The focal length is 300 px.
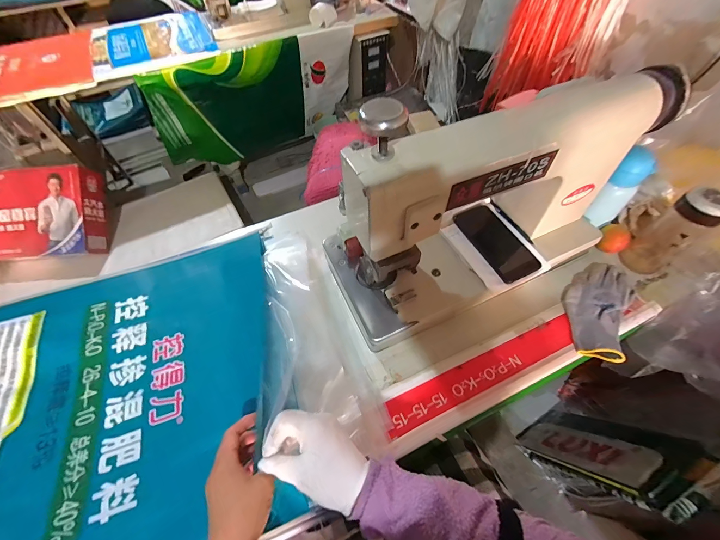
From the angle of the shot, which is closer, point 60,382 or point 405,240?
point 405,240

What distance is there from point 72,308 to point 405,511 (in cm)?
62.0

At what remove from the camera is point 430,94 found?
155.0 centimetres

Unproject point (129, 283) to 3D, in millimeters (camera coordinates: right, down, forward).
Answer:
(-430, 25, 570)

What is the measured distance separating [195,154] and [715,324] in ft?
6.180

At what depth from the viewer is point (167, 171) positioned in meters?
1.715

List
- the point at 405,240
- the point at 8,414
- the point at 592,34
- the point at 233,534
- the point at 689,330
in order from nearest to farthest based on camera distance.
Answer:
1. the point at 233,534
2. the point at 405,240
3. the point at 8,414
4. the point at 689,330
5. the point at 592,34

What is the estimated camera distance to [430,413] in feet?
1.526

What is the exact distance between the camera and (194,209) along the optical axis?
148.5 centimetres

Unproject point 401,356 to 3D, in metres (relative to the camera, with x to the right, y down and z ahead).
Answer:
(0.072, 0.148, 0.522)

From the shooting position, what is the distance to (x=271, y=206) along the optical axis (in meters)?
1.781

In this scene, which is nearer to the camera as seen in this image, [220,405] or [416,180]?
[416,180]

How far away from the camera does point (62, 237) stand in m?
1.181

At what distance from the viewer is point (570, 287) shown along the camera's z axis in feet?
1.809

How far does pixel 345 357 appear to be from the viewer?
1.675ft

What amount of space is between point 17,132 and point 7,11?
60.7 cm

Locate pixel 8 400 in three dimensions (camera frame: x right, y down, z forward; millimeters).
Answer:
(-530, 197, 459)

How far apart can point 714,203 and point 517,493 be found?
0.930 meters

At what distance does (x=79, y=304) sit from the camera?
0.541 m

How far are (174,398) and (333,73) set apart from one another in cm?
155.6

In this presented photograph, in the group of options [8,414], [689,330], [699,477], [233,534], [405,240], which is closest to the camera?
[233,534]

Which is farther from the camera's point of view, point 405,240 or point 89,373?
point 89,373

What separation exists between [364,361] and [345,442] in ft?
0.601
